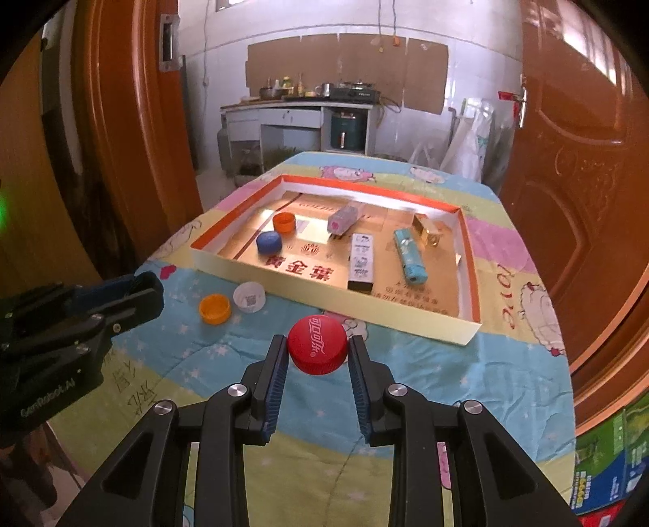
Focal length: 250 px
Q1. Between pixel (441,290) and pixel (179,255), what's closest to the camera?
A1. Pixel (441,290) is the nearer one.

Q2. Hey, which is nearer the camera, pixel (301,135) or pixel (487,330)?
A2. Pretty sure it's pixel (487,330).

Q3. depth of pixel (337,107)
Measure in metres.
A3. It's about 1.454 m away.

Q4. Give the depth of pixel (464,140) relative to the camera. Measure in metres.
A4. It's about 1.093 m away.

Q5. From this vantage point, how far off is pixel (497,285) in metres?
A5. 0.250 m.

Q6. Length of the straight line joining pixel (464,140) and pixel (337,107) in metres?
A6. About 0.887 m, straight-line.

